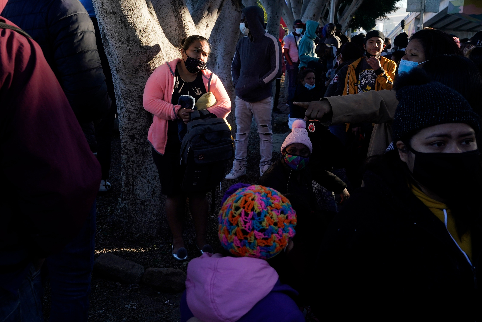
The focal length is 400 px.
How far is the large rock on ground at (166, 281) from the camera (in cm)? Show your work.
Endpoints: (142, 277), (185, 282)
Actual size ≈ 35.4 cm
Size in pixels = sqrt((185 - 142)^2 + (282 - 277)^2) = 43 px
Distance = focal length * actual size / size in pixels = 400 * 35.4 / 43 = 329.3 cm
